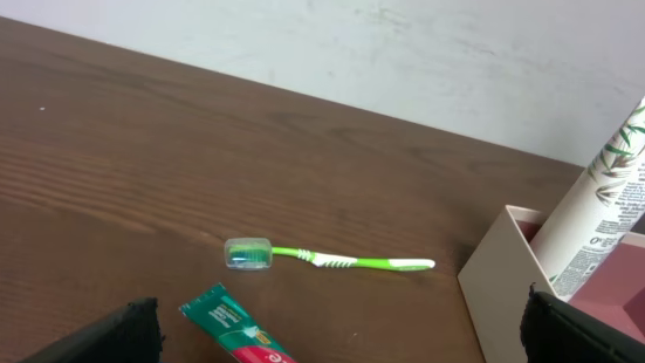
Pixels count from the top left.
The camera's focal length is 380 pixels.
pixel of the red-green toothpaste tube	(251, 342)
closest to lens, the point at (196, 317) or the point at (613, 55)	the point at (196, 317)
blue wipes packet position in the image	not in view
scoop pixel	no scoop visible
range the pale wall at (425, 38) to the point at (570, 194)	36.1 centimetres
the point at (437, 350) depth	28.9 centimetres
